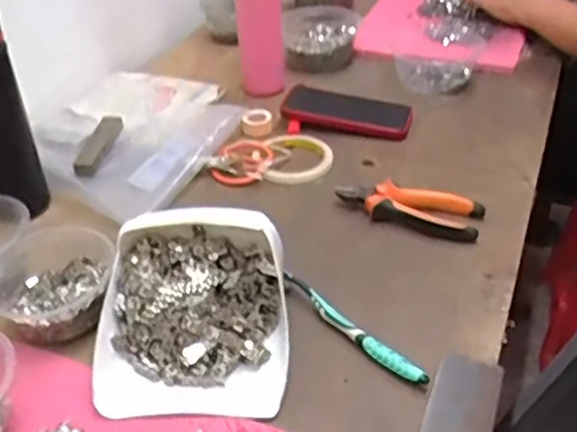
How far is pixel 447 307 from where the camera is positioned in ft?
2.042

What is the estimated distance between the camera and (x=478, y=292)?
63.4 centimetres

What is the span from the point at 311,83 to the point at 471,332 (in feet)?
1.669

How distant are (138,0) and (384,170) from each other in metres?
0.520

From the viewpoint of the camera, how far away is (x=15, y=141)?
699 millimetres

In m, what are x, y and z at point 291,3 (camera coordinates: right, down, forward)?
(0.005, -0.388, 1.220)

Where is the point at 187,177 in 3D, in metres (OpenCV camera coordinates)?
(-0.118, -0.045, 0.781)

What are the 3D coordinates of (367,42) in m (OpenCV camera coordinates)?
(0.147, -0.324, 1.252)

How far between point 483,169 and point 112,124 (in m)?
0.460

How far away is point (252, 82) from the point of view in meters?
0.964

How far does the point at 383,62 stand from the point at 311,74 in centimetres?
11.9

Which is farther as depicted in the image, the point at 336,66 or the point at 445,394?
the point at 336,66

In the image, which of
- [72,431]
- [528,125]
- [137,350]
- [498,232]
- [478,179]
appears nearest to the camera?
[72,431]

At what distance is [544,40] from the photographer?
3.495 feet

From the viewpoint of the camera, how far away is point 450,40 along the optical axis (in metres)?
1.091

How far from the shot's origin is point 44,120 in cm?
88.3

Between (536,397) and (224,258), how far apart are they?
0.607 meters

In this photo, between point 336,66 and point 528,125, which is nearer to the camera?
point 528,125

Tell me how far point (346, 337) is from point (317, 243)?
12.8 cm

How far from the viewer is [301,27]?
110.0cm

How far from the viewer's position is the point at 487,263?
660 millimetres

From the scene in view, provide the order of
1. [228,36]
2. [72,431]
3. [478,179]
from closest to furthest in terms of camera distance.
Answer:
[72,431]
[478,179]
[228,36]

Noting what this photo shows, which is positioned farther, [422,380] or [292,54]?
[292,54]
